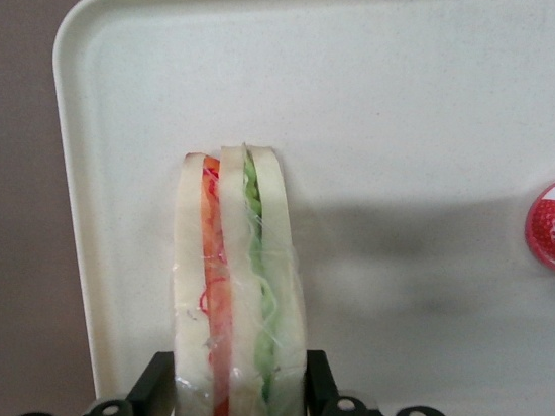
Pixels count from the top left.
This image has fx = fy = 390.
**8cm forward along the gripper axis — would that still leave it short of the cream tray at 424,98?
A) Yes
B) No**
B

**Please give the three-axis offset from the jaws to the sandwich at 238,300.
A) 0cm right; 3cm down; 2cm back
B) 0cm right; 3cm up; 2cm back**
B

**From the wrist camera view, is the cream tray at 424,98 on the gripper's left side?
A) Yes
B) No**
B

**In this wrist-cam shot, should you move up or down to point straight at the cream tray at 424,98?
A) down
B) up**
B

